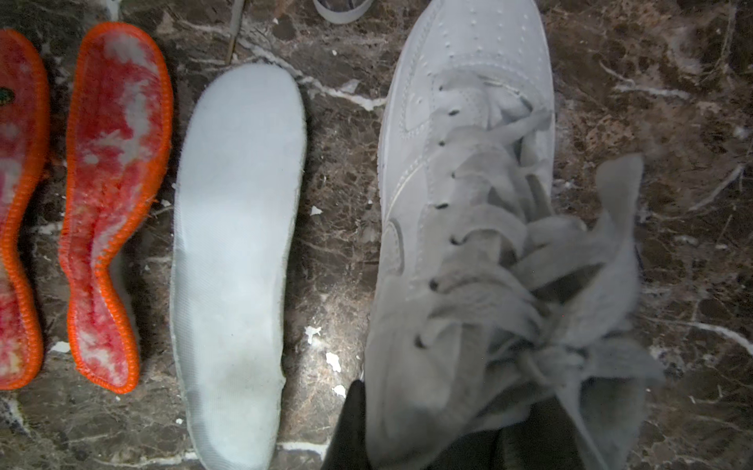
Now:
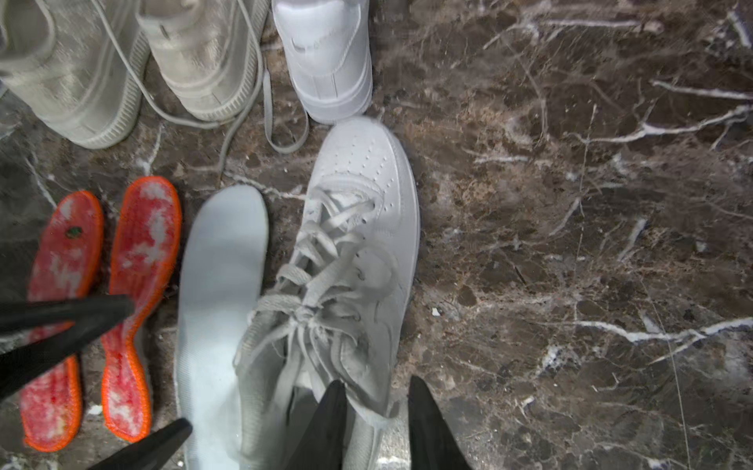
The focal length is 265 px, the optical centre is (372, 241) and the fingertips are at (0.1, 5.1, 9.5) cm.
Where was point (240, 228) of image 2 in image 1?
[267, 131]
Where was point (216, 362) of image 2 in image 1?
[228, 313]
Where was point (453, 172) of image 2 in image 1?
[580, 99]
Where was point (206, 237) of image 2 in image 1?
[216, 136]
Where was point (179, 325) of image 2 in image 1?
[174, 256]
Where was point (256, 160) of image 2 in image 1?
[290, 27]
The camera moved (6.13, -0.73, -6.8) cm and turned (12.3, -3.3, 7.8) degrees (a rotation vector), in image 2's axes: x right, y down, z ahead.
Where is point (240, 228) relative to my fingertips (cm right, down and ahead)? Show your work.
Match in image 1: (267, 131)
Lens distortion: small
With the camera's turn undone = (267, 131) rotated by (-12.3, 3.3, -7.8) degrees = (280, 207)
Shift in x = 280 - 240 = 40 px
Pixels from centre = 280 - 372 = -92 px
Depth = (focal length * move right - pixels from centre * move ahead) / shift = (265 * 6.13 - (-92) * (-6.8)) / 40 = (1624.45 - 625.6) / 40 = 998.85 / 40 = 25.0 cm
Right of the camera = (x - centre x) * depth / focal length = (240 - 372) * 25.0 / 265 = -12.5 cm
Down from the camera = (y - centre y) * depth / focal length = (228 - 241) * 25.0 / 265 = -1.2 cm
From the fingertips = (right, down, depth) - fingertips = (-12.5, -1.2, 25.0) - (0.1, 5.1, 9.5) = (-12.6, -6.3, 15.5) cm
Is that point where the fingertips would close? no
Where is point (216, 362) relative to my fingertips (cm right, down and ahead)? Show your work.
Match in image 1: (228, 313)
Lens distortion: small
With the camera's turn undone = (228, 313) rotated by (-12.3, 3.3, -7.8) degrees = (250, 395)
Shift in x = 250 - 216 = 34 px
Pixels from centre = 250 - 372 = -122 px
Depth = (focal length * move right - pixels from centre * move ahead) / shift = (265 * 6.13 - (-122) * (-6.8)) / 34 = (1624.45 - 829.6) / 34 = 794.85 / 34 = 23.4 cm
Right of the camera ≈ -13.8 cm
Down from the camera ≈ 10.1 cm
From the fingertips = (right, down, depth) - fingertips = (-13.8, 10.1, 23.4) - (0.1, 5.1, 9.5) = (-13.9, 5.0, 13.9) cm
Is that point where the fingertips would close? no
